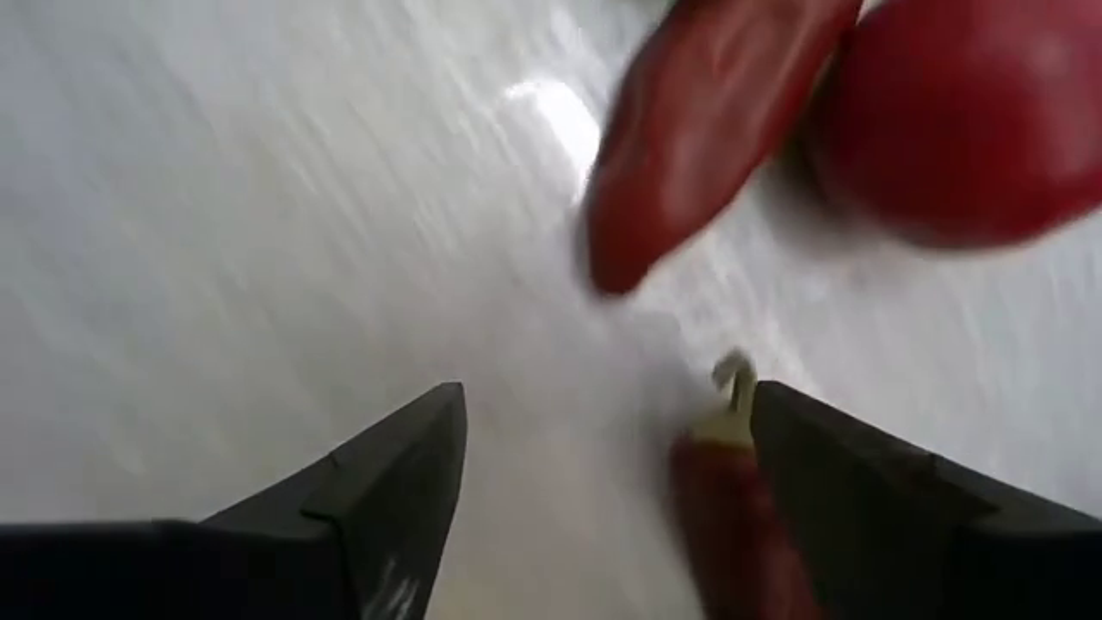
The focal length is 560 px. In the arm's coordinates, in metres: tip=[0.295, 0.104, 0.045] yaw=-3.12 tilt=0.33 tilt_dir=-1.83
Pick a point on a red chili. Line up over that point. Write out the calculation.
Red chili: pixel (706, 119)
Spot straight below the gripper: (582, 372)
Gap right in the image ≈ 0.025 m
Gap up in the image ≈ 0.062 m
Image right, in the arm's axes = (cos(yaw), sin(yaw)) = (cos(-3.12), sin(-3.12)) = (-1.000, -0.022)
Image up, in the arm's axes = (-sin(yaw), cos(yaw)) = (0.022, -1.000)
Move = gap right * image right + gap up * image up = 0.025 * (-1.000, -0.022) + 0.062 * (0.022, -1.000) = (-0.024, -0.063) m
Goal = tip + move = (0.295, 0.104) + (-0.024, -0.063) = (0.271, 0.041) m
Length of the move = sqrt((-0.024)^2 + (-0.063)^2) = 0.067 m
Already lined up (within 0.02 m)? 0.067 >= 0.02, so no
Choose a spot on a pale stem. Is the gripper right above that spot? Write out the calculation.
Pale stem: pixel (736, 421)
Spot straight below the gripper: (582, 372)
Gap right in the image ≈ 0.040 m
Gap up in the image ≈ -0.012 m
Image right, in the arm's axes = (cos(yaw), sin(yaw)) = (cos(-3.12), sin(-3.12)) = (-1.000, -0.022)
Image up, in the arm's axes = (-sin(yaw), cos(yaw)) = (0.022, -1.000)
Move = gap right * image right + gap up * image up = 0.040 * (-1.000, -0.022) + (-0.012) * (0.022, -1.000) = (-0.040, 0.011) m
Goal = tip + move = (0.295, 0.104) + (-0.040, 0.011) = (0.255, 0.115) m
Length of the move = sqrt((-0.040)^2 + 0.011^2) = 0.041 m
Lined up (within 0.02 m)? 0.041 >= 0.02, so no
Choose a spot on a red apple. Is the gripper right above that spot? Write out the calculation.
Red apple: pixel (965, 104)
Spot straight below the gripper: (582, 372)
Gap right in the image ≈ 0.076 m
Gap up in the image ≈ 0.063 m
Image right, in the arm's axes = (cos(yaw), sin(yaw)) = (cos(-3.12), sin(-3.12)) = (-1.000, -0.022)
Image up, in the arm's axes = (-sin(yaw), cos(yaw)) = (0.022, -1.000)
Move = gap right * image right + gap up * image up = 0.076 * (-1.000, -0.022) + 0.063 * (0.022, -1.000) = (-0.075, -0.065) m
Goal = tip + move = (0.295, 0.104) + (-0.075, -0.065) = (0.220, 0.039) m
Length of the move = sqrt((-0.075)^2 + (-0.065)^2) = 0.099 m
Lined up (within 0.02 m)? 0.099 >= 0.02, so no
